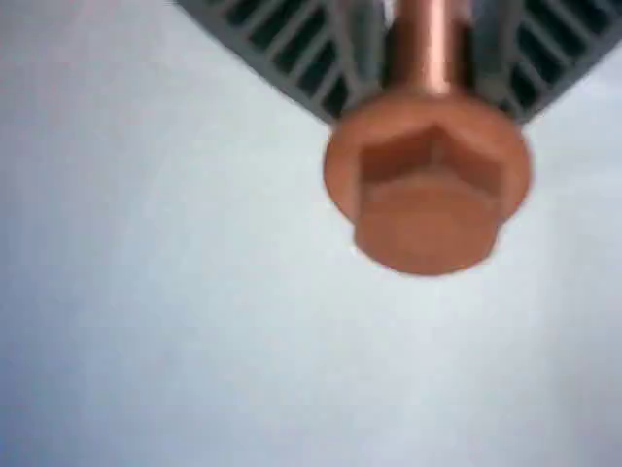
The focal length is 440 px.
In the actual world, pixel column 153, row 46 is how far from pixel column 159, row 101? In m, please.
0.019 meters

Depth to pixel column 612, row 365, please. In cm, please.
21.5 centimeters

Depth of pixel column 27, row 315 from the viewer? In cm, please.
20.4 centimeters

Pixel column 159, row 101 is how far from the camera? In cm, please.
16.2 centimeters

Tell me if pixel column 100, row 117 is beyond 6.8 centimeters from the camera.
yes

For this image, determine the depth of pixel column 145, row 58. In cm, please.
15.6 centimeters

